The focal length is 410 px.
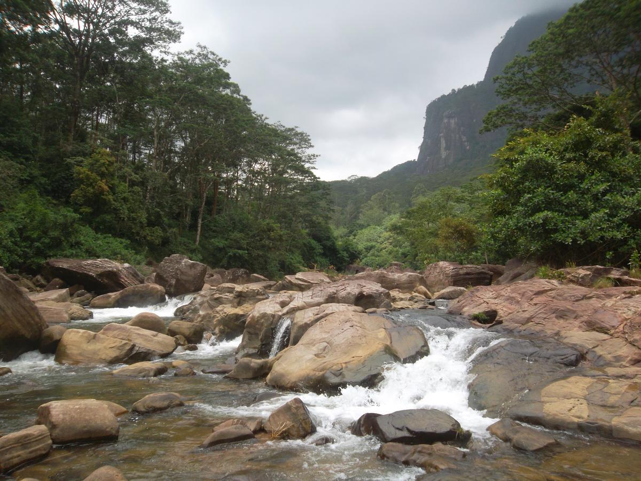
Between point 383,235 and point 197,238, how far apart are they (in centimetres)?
3544

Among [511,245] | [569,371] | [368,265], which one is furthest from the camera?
[368,265]

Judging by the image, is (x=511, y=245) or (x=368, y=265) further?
(x=368, y=265)

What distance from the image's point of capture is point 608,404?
5.80m

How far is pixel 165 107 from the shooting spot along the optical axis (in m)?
27.0

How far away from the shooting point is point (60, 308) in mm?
13406

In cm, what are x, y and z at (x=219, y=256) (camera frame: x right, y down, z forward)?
(-770, 121, 3122)

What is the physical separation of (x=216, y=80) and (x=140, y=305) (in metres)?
18.5

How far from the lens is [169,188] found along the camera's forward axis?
98.1 feet

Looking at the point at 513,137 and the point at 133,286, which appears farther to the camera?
the point at 513,137

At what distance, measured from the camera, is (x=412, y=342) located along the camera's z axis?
8.69 metres

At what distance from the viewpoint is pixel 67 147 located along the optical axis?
24.8 metres

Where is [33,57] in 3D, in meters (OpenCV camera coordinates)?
(-15.91, -10.13, 22.66)

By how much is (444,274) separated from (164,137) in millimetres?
21480

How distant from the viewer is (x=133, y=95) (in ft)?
94.0

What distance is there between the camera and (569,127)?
48.9 ft

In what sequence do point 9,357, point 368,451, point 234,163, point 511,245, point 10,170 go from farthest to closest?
point 234,163 → point 10,170 → point 511,245 → point 9,357 → point 368,451

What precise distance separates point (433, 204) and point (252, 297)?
27.9 m

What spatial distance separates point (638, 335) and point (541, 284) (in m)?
3.28

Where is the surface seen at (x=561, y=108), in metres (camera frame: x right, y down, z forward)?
(12.34, -6.78, 20.92)

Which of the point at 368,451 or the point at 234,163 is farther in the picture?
the point at 234,163

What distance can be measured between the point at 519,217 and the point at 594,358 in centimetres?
686

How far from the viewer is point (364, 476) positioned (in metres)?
4.66
